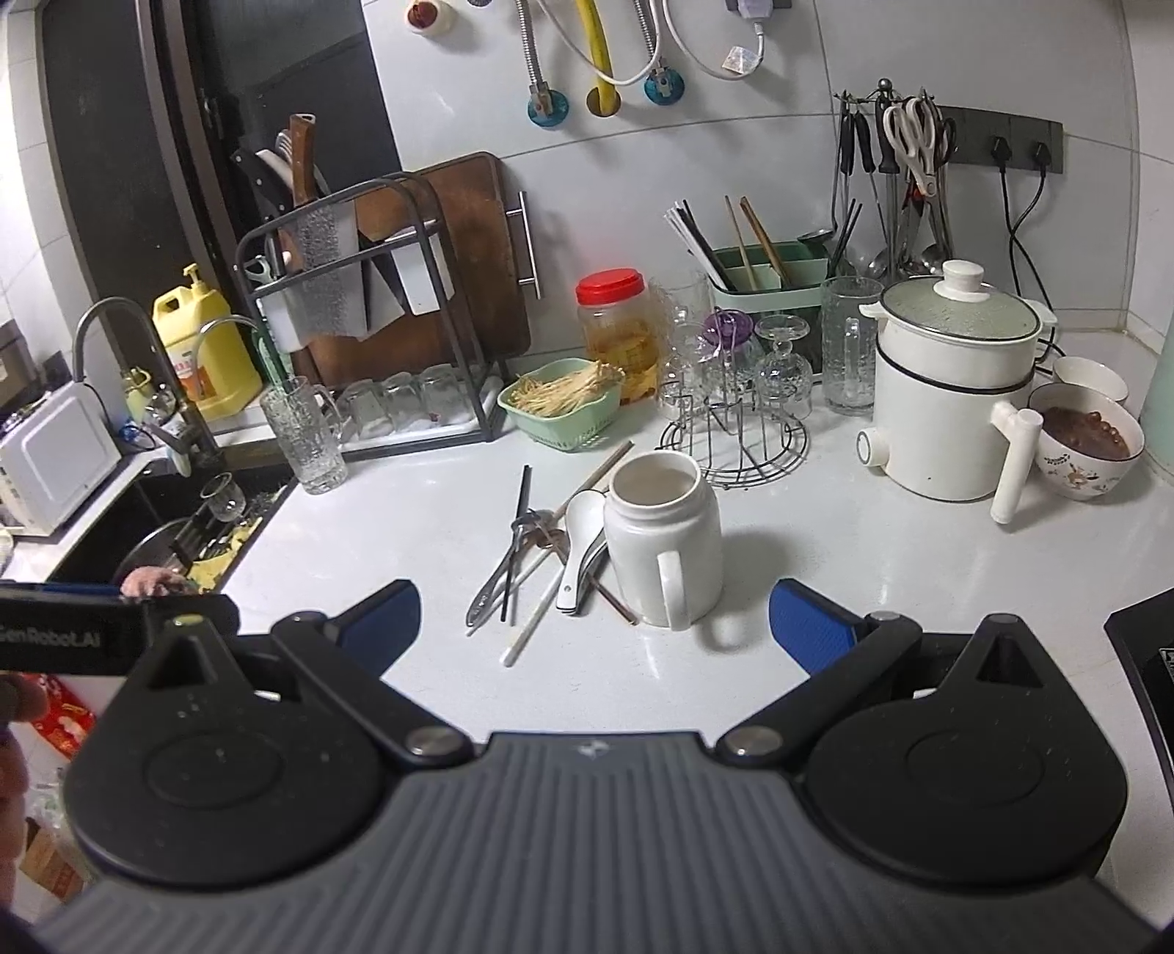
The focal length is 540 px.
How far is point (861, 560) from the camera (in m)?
0.425
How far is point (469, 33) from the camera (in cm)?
55.6
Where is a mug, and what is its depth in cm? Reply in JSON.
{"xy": [662, 525], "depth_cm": 36.0}
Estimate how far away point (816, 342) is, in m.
0.637
